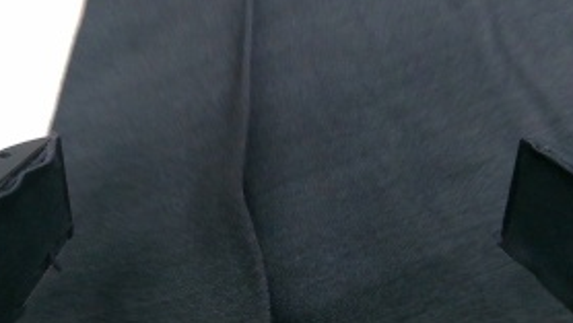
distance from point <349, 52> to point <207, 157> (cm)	7
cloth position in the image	<345, 89>
